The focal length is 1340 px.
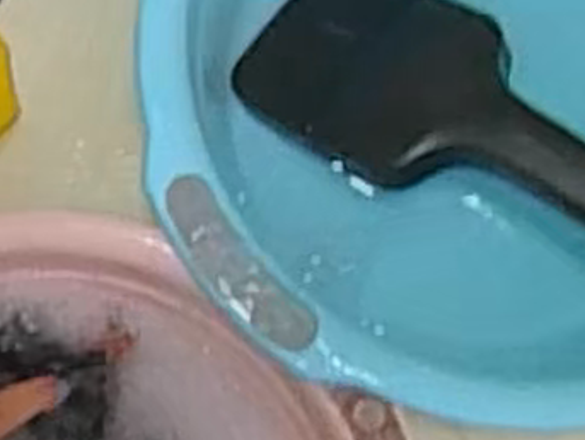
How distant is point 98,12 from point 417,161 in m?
0.210

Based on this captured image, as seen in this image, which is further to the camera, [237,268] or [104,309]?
[104,309]

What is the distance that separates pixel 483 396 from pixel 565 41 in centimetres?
19.3

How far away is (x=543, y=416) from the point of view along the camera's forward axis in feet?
1.762

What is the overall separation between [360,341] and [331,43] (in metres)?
0.156

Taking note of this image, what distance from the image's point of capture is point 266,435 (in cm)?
57.0

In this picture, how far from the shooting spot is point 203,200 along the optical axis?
0.540 m

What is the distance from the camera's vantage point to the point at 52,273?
0.567 metres

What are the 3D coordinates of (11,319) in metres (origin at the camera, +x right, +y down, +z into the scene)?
(-0.121, 0.043, 0.574)

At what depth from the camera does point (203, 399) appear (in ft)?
1.898

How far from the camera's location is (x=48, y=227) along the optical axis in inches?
21.62

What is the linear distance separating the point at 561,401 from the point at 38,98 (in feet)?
1.054

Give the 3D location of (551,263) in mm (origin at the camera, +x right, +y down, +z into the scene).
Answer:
(118, 20, 616)

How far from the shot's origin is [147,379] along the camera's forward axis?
585 millimetres

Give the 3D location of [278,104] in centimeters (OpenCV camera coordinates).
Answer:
(-0.7, -5.5, 63.3)

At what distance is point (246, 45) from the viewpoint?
0.640 m

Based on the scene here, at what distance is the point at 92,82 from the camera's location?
703 millimetres

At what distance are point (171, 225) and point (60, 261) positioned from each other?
0.188 feet

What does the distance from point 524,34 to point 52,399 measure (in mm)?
280
